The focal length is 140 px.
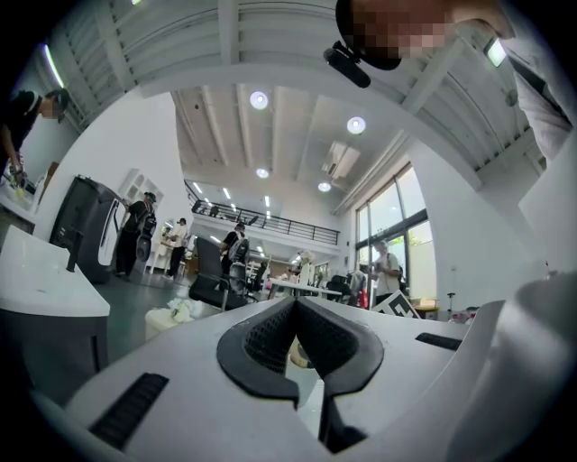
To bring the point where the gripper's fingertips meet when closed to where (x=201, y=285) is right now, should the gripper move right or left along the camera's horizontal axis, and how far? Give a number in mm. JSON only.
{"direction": "left", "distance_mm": 886}

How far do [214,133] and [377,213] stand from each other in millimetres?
7408

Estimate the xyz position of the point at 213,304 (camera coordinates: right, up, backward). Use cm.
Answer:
(-67.4, -63.8, -99.0)

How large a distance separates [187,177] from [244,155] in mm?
3588

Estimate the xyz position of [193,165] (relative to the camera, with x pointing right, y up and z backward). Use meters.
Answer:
(-5.740, 3.758, -6.508)

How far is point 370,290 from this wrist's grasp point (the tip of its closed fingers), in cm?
474.6

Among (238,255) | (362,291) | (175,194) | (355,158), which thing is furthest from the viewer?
(355,158)

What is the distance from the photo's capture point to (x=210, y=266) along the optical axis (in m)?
1.317

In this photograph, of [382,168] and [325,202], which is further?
[325,202]

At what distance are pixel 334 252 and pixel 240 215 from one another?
16.024 feet

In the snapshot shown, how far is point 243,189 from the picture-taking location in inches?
258.23

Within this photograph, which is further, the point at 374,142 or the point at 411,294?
the point at 374,142

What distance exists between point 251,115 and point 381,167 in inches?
202.39

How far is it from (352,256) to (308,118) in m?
5.370

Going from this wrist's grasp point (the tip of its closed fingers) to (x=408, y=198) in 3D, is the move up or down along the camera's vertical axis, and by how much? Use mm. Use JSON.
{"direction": "up", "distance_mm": 943}

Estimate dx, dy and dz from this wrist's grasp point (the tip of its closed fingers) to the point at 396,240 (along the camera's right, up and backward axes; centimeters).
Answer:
(291.6, -24.0, -318.7)

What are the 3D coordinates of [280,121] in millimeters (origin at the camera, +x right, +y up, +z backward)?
(-417, 4026, -4267)

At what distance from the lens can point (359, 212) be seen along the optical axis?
560.1cm

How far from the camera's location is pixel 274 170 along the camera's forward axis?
653.8 cm

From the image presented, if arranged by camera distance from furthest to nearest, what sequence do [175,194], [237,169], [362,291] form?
[237,169]
[362,291]
[175,194]

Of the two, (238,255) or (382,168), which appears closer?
(238,255)

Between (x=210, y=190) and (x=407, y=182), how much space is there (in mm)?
8944

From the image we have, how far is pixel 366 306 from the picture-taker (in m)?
3.476

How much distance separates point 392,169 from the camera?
346.7 centimetres

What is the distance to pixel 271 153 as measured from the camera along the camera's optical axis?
5738mm

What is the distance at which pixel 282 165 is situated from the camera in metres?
6.275

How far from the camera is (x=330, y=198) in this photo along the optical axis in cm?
696.4
